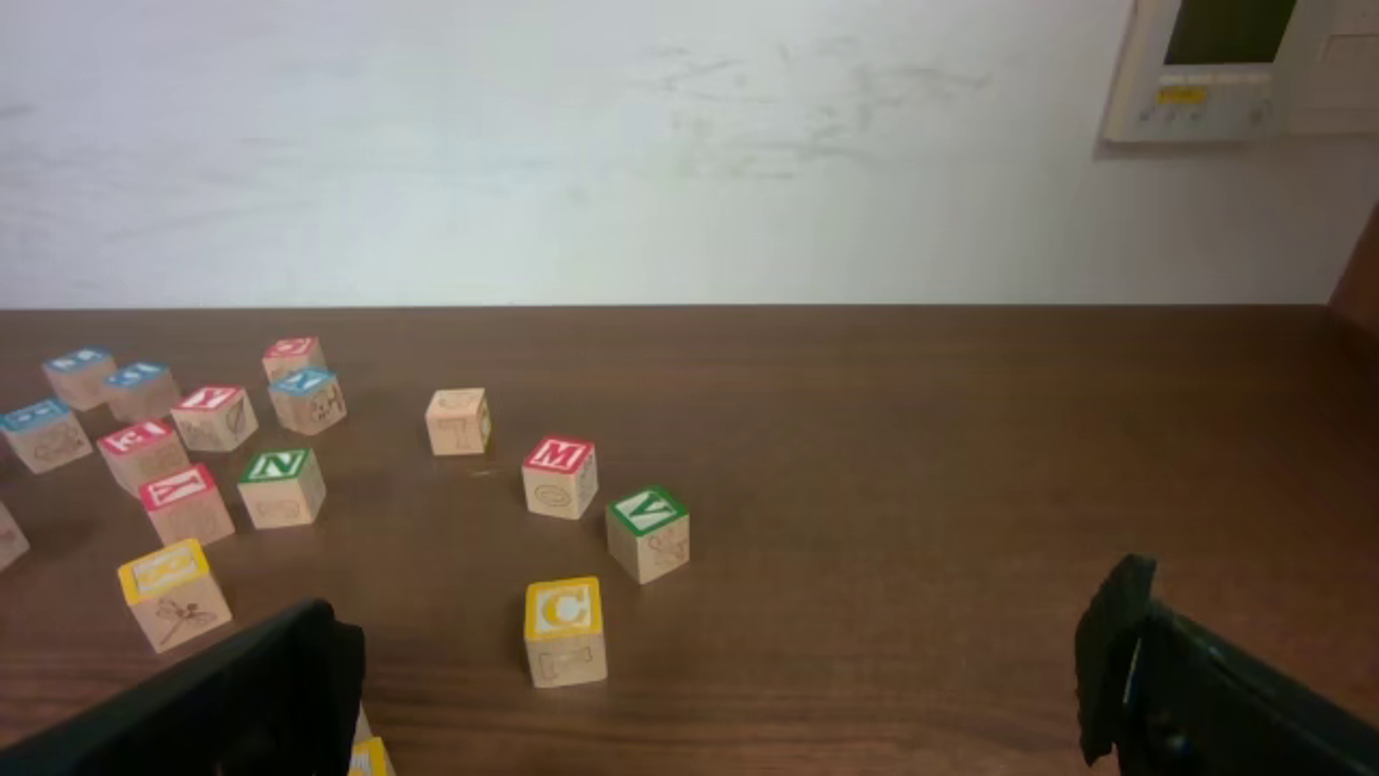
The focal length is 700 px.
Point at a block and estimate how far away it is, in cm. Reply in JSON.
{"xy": [563, 466], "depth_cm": 36.8}
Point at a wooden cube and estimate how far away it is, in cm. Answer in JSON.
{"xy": [567, 658], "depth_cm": 28.2}
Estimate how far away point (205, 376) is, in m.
0.52
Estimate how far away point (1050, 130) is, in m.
0.55
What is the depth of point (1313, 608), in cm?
31.8
